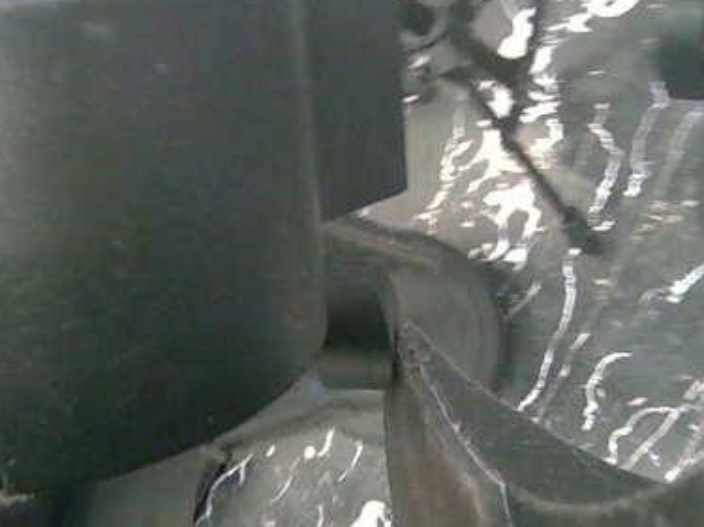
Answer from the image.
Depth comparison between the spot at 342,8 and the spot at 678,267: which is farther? Farther: the spot at 678,267
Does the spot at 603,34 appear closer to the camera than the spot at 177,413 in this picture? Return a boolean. false
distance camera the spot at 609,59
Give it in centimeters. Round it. Roughly 36 cm.
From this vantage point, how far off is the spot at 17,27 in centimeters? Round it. Roughly 6 cm from the viewpoint.
